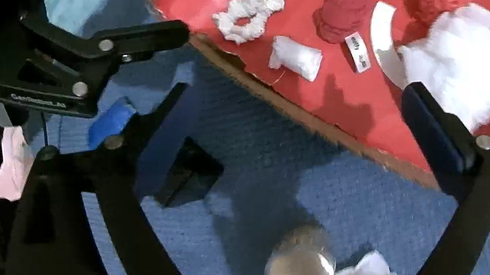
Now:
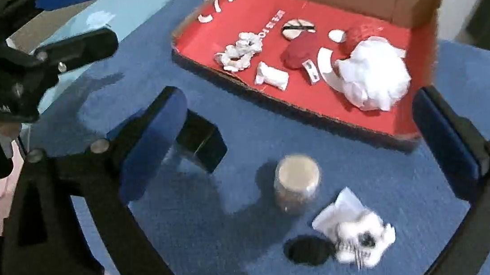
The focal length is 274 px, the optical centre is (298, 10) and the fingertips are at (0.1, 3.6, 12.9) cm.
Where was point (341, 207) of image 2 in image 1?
[363, 269]
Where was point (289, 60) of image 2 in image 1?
[325, 25]
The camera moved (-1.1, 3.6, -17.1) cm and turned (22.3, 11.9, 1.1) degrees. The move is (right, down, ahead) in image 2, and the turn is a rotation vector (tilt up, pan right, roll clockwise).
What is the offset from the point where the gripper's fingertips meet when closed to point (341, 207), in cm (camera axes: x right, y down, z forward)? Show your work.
In image 1: (363, 269)
Lens distortion: too large to triangulate
Depth by eye: about 22.6 cm
Right of the camera: about 4.4 cm
Down from the camera: about 20.3 cm
From the fingertips = (right, down, depth) - fingertips = (4.4, 20.3, 22.6) - (0.1, 3.6, 12.9) = (4.3, 16.7, 9.7) cm
If I closed now, would that point be between the fingertips? no
